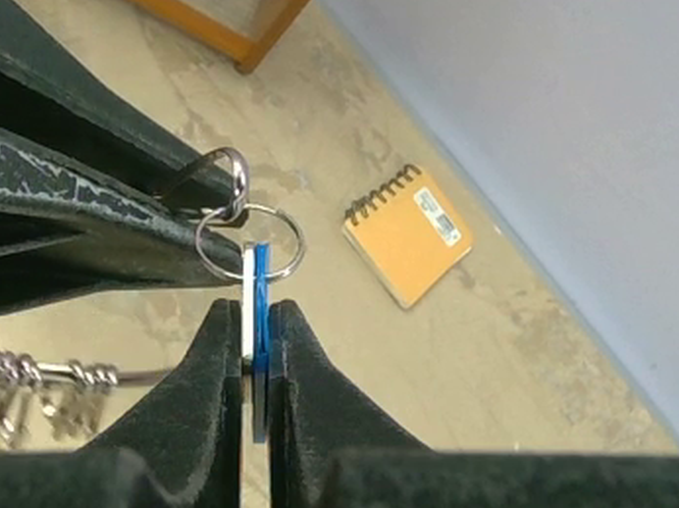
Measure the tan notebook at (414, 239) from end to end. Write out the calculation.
Actual size ~ 8.4 cm
Endpoints: (376, 190), (442, 275)
Size in pixels = sqrt((442 - 376)**2 + (275 - 190)**2) = 108 px
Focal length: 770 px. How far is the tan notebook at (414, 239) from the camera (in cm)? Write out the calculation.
Depth = focal length * actual size / size in pixels = 770 * 8.4 / 108 = 59.9 cm
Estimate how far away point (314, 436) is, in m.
0.082
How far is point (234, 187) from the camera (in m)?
0.155
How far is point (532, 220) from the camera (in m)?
0.684
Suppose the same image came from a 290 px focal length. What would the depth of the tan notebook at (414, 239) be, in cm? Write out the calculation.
Depth = focal length * actual size / size in pixels = 290 * 8.4 / 108 = 22.6 cm
